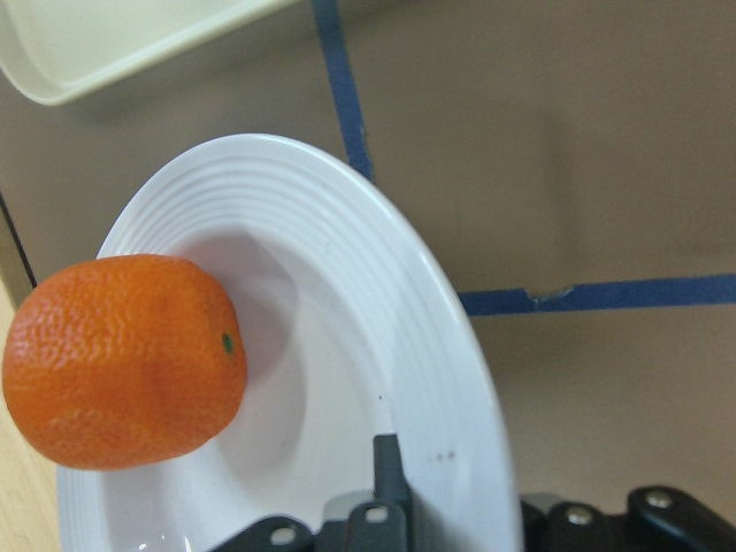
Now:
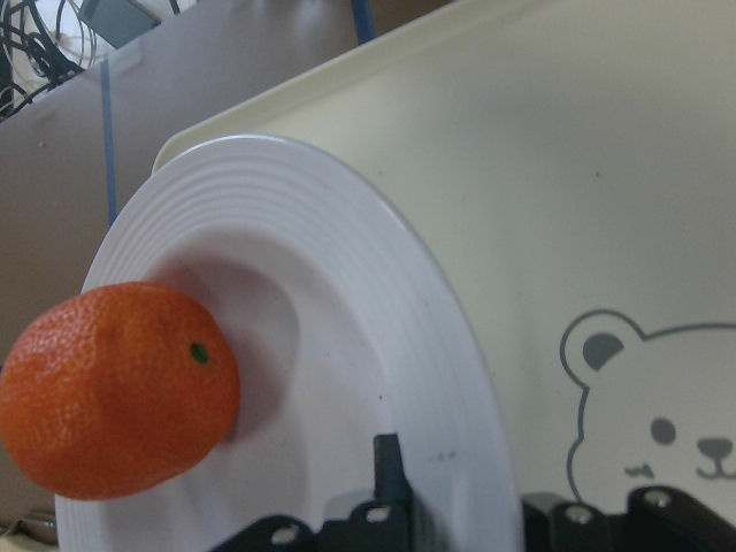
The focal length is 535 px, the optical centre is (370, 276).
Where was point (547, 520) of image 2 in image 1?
on the gripper
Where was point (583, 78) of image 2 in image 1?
out of view
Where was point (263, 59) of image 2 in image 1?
out of view
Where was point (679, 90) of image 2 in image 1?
out of view
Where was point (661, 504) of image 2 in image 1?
on the gripper
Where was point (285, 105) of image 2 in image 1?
out of view
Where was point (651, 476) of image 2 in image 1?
out of view
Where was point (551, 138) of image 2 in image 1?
out of view
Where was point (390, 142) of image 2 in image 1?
out of view
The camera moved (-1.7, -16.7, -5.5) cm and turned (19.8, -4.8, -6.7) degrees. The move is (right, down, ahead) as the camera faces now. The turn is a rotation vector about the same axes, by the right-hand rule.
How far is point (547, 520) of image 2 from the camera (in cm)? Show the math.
Match in image 1: it moves with the camera, so can't triangulate
Estimated depth ≈ 10.8 cm
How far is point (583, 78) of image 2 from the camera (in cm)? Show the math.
Match in image 1: out of view, so can't triangulate
Estimated depth ≈ 23.7 cm
